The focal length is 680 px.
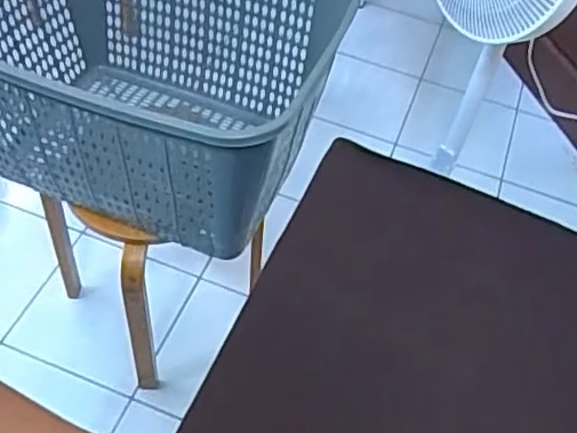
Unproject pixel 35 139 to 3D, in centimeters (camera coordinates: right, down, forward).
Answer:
(-35.7, -11.0, 96.7)

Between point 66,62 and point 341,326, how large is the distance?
2.798ft

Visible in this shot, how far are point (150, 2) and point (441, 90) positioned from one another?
1.070m

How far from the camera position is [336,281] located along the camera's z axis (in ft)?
2.261

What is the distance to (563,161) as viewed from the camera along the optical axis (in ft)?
6.125

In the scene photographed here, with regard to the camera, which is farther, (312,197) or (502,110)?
(502,110)

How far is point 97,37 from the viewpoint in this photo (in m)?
1.274

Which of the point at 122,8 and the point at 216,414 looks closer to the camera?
the point at 216,414

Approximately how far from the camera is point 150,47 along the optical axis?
4.207 feet

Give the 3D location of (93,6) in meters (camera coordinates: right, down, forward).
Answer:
(-0.358, -0.388, 1.229)

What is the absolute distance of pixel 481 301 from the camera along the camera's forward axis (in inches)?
25.92

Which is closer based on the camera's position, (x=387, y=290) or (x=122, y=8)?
(x=387, y=290)

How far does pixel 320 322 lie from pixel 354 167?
7.87 inches

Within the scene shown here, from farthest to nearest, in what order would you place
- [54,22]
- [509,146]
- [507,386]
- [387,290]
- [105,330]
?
[509,146], [105,330], [54,22], [387,290], [507,386]

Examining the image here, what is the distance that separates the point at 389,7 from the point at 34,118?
1.679m

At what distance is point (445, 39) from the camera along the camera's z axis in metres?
2.151

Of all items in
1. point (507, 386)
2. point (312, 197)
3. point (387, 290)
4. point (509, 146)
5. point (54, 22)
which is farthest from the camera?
point (509, 146)

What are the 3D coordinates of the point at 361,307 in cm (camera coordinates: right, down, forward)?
(7.2, 8.8, 67.2)

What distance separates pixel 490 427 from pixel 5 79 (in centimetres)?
69.7

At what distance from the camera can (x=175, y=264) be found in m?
1.583

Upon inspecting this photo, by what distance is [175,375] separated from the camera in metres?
1.453

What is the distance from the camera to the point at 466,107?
1490 mm

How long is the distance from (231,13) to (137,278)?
19.10 inches
